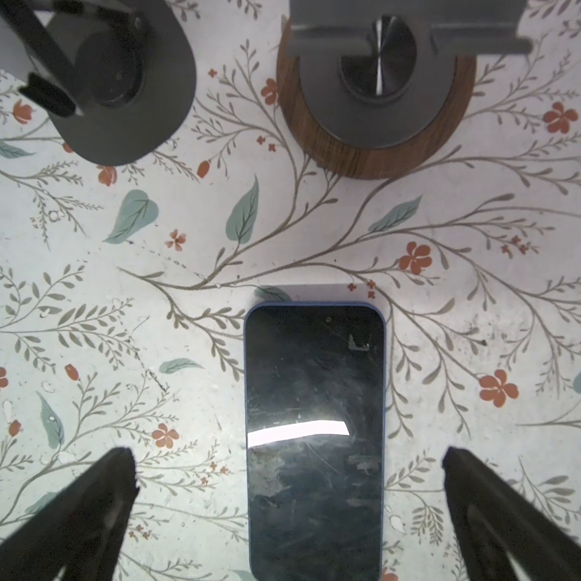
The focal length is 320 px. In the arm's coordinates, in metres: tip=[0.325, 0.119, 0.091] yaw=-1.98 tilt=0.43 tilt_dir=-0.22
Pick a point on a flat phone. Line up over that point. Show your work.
Flat phone: at (314, 437)
Where the gripper would land: (304, 385)
Gap right in the image ≈ 0.005 m
Gap up in the image ≈ -0.027 m
Image right, in the arm's axes = (cos(yaw), sin(yaw)) = (cos(-1.98), sin(-1.98)) = (-0.398, -0.917)
Image up, in the arm's axes = (-sin(yaw), cos(yaw)) = (0.917, -0.398)
Move = gap right * image right + gap up * image up = 0.005 * (-0.398, -0.917) + (-0.027) * (0.917, -0.398) = (-0.027, 0.006) m
Goal = tip + move = (0.325, 0.119) + (-0.027, 0.006) = (0.298, 0.125) m
Length of the move = sqrt((-0.027)^2 + 0.006^2) = 0.028 m
Lined up to begin with (within 0.02 m)? 0.028 >= 0.02, so no
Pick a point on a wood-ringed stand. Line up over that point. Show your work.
Wood-ringed stand: at (374, 89)
Where the gripper would land: (304, 385)
Gap right in the image ≈ 0.032 m
Gap up in the image ≈ 0.133 m
Image right, in the arm's axes = (cos(yaw), sin(yaw)) = (cos(-1.98), sin(-1.98)) = (-0.398, -0.917)
Image up, in the arm's axes = (-sin(yaw), cos(yaw)) = (0.917, -0.398)
Move = gap right * image right + gap up * image up = 0.032 * (-0.398, -0.917) + 0.133 * (0.917, -0.398) = (0.109, -0.082) m
Goal = tip + move = (0.325, 0.119) + (0.109, -0.082) = (0.434, 0.037) m
Length of the move = sqrt(0.109^2 + (-0.082)^2) = 0.136 m
Lined up to begin with (within 0.02 m)? 0.136 >= 0.02, so no
